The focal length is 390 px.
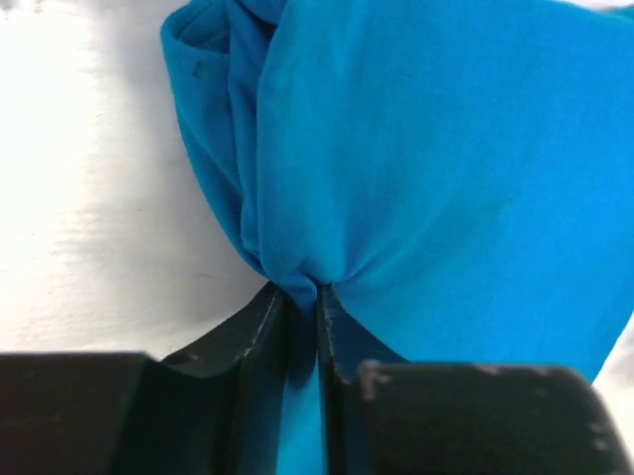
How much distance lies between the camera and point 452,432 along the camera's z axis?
0.031 meters

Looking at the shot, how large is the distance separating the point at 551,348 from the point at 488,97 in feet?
0.531

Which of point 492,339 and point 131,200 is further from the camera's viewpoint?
point 492,339

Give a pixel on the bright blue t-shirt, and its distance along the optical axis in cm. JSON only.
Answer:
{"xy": [446, 168], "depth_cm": 15.1}

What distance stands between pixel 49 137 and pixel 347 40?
0.090 meters

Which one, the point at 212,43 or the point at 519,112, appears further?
the point at 519,112

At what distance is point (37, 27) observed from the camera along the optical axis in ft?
0.308

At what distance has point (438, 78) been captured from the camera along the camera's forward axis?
0.136 m

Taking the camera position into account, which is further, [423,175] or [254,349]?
[423,175]

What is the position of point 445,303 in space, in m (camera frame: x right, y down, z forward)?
(0.059, 0.028, 0.177)

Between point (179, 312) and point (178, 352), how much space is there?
0.223ft

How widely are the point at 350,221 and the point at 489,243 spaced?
77mm

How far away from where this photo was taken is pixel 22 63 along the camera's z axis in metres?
0.096

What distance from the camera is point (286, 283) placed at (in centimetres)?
12.5

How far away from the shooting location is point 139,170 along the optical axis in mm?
116

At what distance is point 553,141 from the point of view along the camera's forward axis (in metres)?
0.169

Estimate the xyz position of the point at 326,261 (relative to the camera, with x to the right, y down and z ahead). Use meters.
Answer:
(0.004, 0.007, 0.131)

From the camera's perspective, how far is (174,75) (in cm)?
10.5
